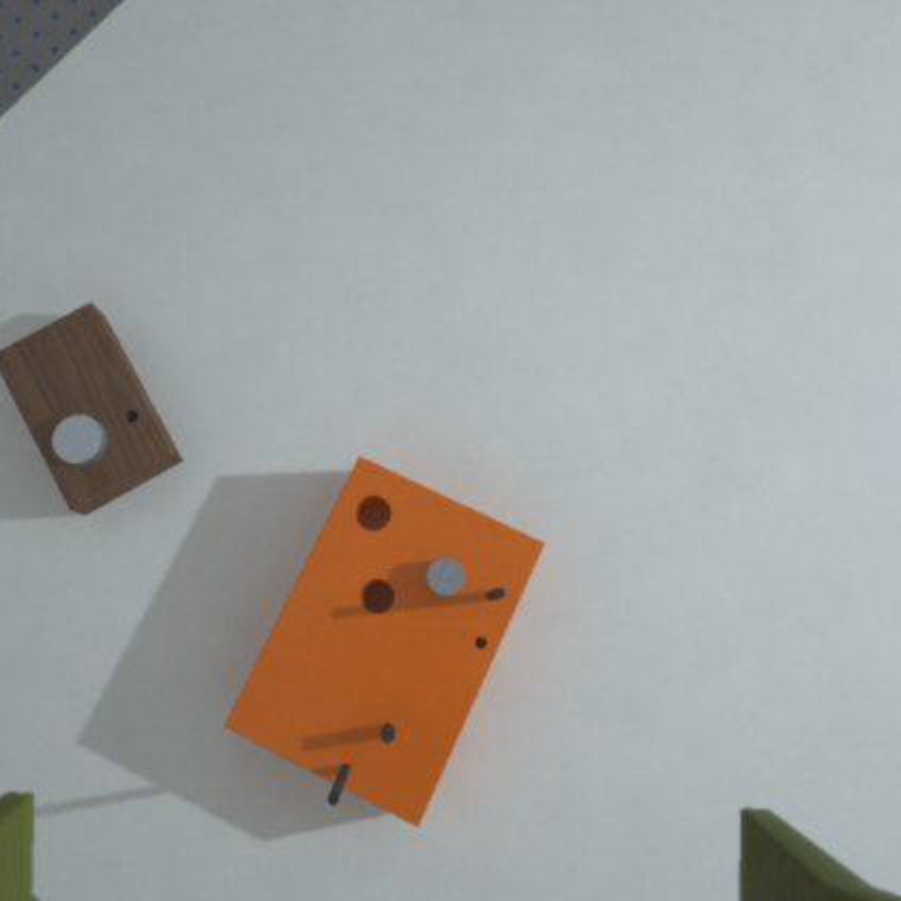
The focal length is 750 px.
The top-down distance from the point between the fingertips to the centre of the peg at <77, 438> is 221 mm.
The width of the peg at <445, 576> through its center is 19 mm.
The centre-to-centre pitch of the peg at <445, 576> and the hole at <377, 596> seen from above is 36 mm.
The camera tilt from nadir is 13 deg.
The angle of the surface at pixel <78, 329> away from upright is 90 deg.
